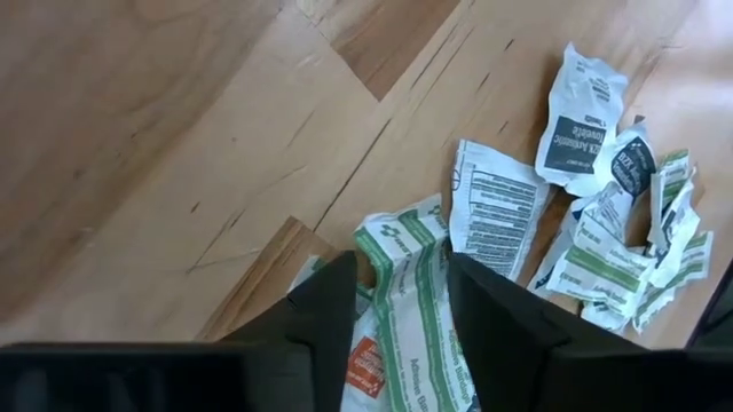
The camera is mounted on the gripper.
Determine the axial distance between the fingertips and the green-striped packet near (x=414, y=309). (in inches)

0.3 inches

